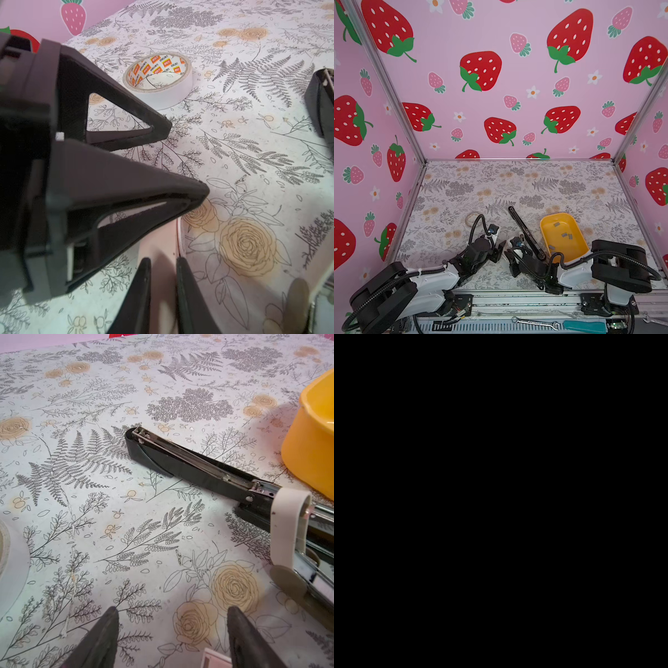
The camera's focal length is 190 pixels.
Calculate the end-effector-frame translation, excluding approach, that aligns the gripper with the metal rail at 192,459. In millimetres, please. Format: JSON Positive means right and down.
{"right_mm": 20, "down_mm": -46}

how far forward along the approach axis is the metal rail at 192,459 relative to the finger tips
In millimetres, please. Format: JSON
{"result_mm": 126}

